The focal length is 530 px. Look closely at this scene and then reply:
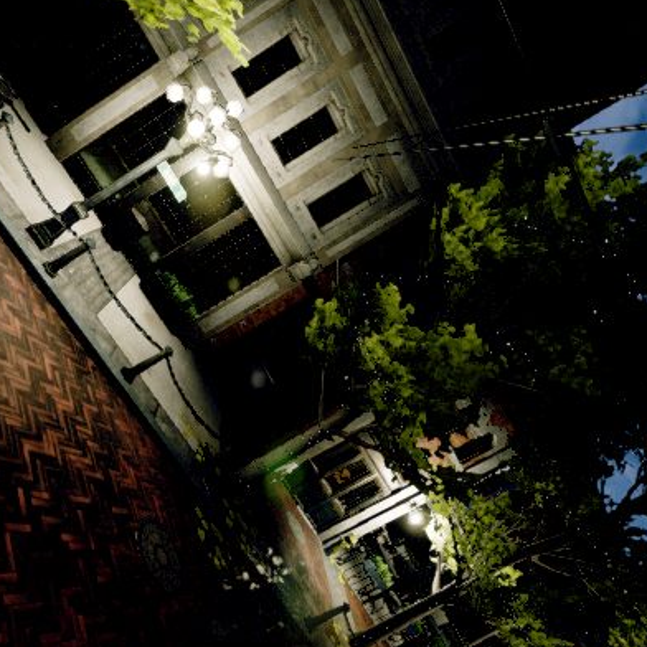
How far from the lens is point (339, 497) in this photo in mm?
15783

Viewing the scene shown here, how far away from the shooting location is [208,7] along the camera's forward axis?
6.89 m

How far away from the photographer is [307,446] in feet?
31.1

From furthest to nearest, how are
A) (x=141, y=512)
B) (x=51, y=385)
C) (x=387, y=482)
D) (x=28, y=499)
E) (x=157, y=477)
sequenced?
(x=387, y=482)
(x=157, y=477)
(x=141, y=512)
(x=51, y=385)
(x=28, y=499)

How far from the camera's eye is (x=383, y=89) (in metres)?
11.5

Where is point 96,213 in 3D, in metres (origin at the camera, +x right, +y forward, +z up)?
(-5.08, 11.17, 2.45)

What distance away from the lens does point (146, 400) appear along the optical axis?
8.29m

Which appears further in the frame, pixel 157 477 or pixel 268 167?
pixel 268 167

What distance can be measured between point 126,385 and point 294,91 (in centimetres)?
712

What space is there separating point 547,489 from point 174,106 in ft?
38.2

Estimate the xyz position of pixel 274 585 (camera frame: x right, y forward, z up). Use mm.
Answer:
(-906, 9379, -4668)

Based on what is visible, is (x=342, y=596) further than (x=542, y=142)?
Yes

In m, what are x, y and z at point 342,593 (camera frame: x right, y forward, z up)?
(0.42, 13.94, -7.02)

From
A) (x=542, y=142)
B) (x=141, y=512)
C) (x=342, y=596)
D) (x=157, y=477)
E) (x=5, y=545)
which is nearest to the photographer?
(x=5, y=545)

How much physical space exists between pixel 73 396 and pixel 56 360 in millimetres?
543

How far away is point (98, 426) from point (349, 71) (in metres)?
8.82

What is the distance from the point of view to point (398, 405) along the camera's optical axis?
813 centimetres

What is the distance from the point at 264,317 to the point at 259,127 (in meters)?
4.35

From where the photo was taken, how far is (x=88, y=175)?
432 inches

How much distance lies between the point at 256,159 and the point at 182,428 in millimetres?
5870

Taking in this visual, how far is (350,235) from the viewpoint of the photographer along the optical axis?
12.2m

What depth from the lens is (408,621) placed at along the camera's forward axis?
1194cm
